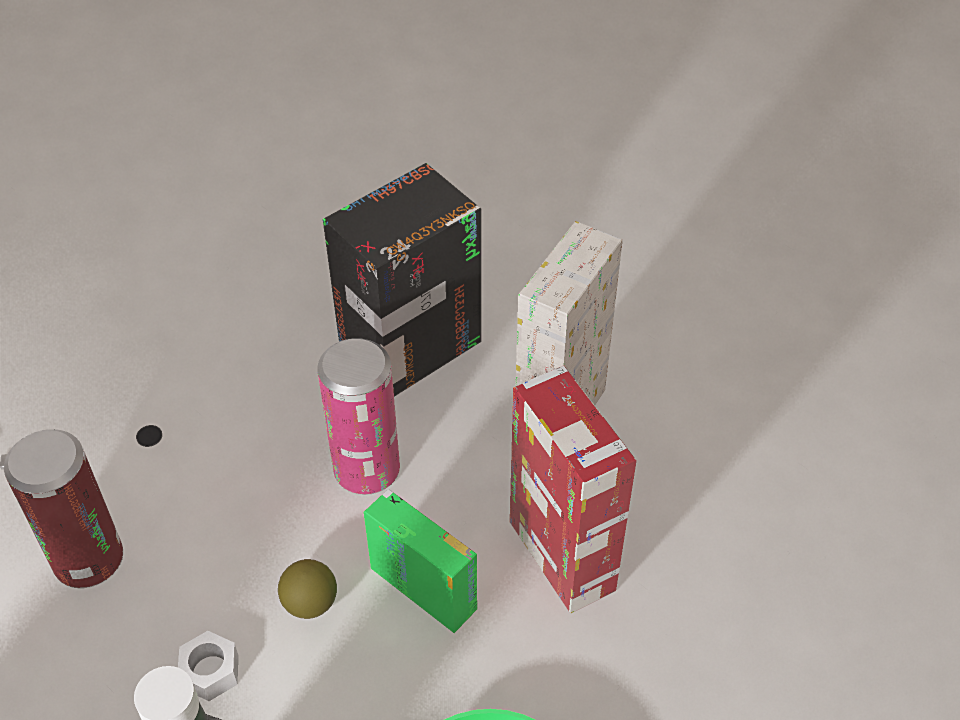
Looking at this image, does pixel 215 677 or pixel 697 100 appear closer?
pixel 215 677

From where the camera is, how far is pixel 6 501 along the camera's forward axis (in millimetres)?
1003

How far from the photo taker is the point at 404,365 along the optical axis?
3.440 feet

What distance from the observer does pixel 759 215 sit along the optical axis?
1.207m

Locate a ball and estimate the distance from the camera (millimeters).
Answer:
(307,588), 907 millimeters

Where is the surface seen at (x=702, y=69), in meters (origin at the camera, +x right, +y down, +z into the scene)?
(0.235, -0.307, 1.349)

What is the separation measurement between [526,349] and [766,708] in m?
0.304

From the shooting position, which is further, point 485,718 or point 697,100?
point 697,100

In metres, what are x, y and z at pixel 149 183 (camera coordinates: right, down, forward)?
(-0.320, -0.171, 1.238)

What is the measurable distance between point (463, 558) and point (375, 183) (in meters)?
0.482

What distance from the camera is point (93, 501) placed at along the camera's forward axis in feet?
2.936

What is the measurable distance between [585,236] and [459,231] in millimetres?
105

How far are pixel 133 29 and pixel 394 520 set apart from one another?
2.491ft

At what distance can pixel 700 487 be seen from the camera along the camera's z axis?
39.74 inches

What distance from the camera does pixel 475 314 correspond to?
1073mm

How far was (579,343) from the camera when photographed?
3.097ft

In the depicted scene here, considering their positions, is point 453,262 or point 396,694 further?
point 453,262

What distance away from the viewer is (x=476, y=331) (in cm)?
109.0
